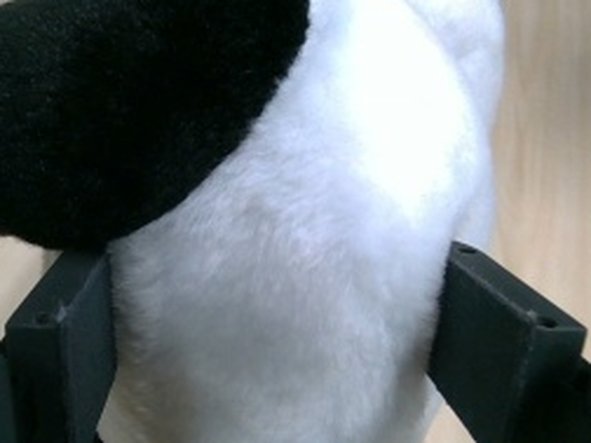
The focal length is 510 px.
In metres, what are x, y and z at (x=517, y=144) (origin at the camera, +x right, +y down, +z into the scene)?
(0.132, -0.047, 0.331)

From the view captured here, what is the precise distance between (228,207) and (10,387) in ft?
0.134

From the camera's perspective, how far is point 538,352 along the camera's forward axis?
7.5cm

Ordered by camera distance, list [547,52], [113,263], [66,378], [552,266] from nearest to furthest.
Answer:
[66,378] → [113,263] → [552,266] → [547,52]

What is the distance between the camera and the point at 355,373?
0.091m

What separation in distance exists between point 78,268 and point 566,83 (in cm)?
38.3

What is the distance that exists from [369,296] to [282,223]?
2.0 cm

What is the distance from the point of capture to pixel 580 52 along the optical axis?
1.318ft

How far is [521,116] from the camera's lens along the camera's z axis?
348 millimetres

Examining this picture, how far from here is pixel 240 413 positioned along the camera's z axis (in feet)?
0.287

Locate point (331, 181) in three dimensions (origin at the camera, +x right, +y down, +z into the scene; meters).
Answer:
(0.006, -0.006, 0.085)

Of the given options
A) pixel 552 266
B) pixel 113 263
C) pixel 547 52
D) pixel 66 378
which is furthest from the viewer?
pixel 547 52

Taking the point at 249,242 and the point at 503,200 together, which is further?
the point at 503,200

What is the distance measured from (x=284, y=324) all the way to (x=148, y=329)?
2.3 centimetres

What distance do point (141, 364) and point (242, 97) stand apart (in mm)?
49

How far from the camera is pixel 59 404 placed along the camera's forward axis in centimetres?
6.4

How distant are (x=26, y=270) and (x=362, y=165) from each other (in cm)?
19.5

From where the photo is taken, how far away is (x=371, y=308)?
0.294 feet

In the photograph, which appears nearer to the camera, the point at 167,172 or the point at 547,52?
the point at 167,172

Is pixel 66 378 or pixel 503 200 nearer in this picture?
pixel 66 378

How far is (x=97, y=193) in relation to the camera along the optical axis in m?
0.072

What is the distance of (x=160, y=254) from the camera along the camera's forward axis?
82 millimetres

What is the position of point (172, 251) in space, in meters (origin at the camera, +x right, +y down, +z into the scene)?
(-0.020, 0.005, 0.082)
